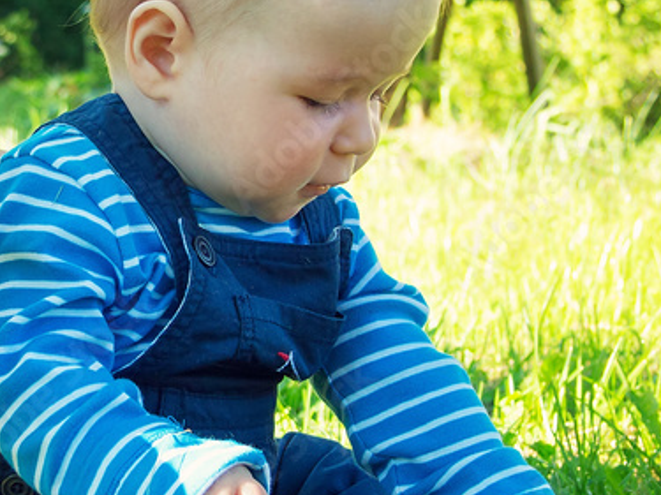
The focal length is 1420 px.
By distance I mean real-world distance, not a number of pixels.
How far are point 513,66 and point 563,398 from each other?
152 inches

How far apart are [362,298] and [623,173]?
316 cm

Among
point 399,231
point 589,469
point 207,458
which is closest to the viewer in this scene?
point 207,458

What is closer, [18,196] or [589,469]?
[18,196]

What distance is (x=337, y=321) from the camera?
1.73 metres

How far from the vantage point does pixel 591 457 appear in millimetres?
2171

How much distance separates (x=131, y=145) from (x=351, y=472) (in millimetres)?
514

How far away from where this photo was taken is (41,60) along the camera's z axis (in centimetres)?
1112

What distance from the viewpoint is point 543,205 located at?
4141 mm

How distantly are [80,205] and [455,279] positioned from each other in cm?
186

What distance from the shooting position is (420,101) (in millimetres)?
5612

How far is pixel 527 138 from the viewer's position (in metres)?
5.06

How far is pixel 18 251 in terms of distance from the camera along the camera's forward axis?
142cm

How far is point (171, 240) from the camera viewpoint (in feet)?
4.96

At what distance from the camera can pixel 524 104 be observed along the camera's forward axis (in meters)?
5.76

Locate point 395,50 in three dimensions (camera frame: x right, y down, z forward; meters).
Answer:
(0.07, -0.21, 1.53)

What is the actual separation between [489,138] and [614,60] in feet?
5.26

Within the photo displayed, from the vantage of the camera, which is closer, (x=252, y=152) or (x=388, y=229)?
(x=252, y=152)

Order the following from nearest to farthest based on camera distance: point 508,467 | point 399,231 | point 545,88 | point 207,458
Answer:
point 207,458
point 508,467
point 399,231
point 545,88

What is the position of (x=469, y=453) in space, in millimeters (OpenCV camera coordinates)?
(161, 243, 1738)

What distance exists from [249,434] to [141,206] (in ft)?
1.04

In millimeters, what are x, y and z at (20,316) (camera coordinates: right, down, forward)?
(-307, 69, 1394)

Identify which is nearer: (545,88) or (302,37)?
(302,37)
